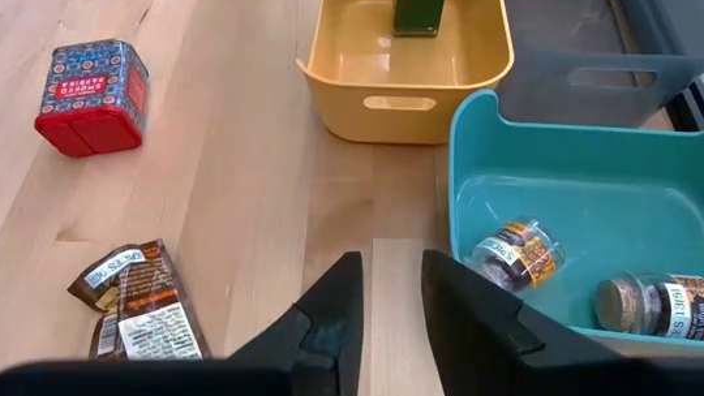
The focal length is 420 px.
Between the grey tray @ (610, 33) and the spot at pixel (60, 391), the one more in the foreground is the spot at pixel (60, 391).
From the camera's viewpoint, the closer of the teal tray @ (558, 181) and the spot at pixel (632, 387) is the spot at pixel (632, 387).
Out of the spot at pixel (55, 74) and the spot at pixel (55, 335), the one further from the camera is the spot at pixel (55, 74).
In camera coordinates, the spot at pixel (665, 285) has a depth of 237 millimetres.
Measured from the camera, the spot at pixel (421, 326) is 274 millimetres away.
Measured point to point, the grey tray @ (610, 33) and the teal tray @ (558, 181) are 186 millimetres apart.
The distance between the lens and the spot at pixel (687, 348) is 198 millimetres.
